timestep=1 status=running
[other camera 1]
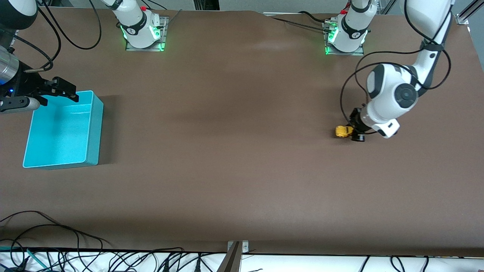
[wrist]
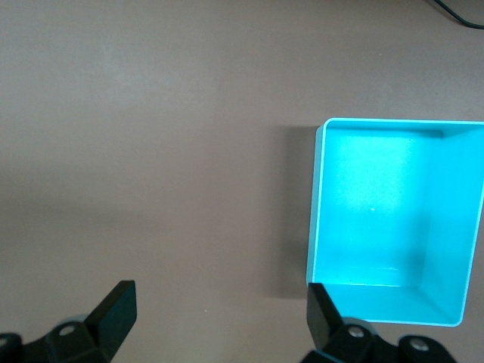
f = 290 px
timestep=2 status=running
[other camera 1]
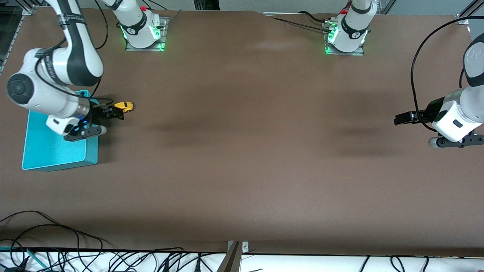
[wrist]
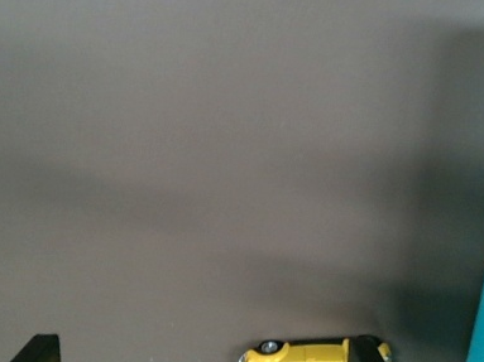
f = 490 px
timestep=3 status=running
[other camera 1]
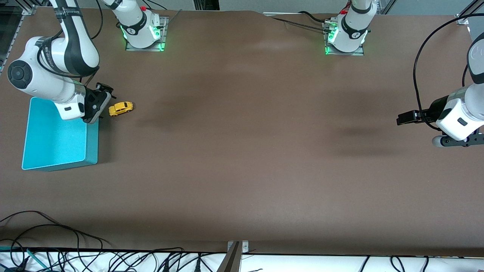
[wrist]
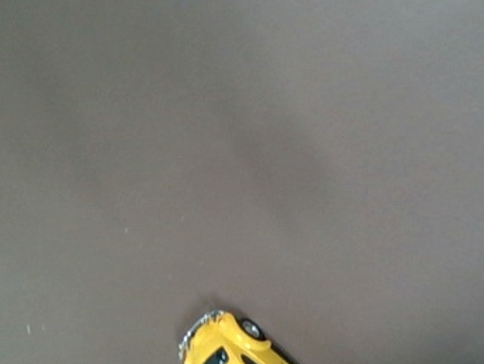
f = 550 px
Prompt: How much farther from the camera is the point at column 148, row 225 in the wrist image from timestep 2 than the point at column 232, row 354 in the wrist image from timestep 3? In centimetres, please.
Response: 6.1 cm

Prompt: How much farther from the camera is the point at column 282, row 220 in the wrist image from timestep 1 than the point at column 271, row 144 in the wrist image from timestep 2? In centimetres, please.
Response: 23.5 cm

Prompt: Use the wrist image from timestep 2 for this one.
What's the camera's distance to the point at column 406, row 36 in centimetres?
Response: ~28.8 cm

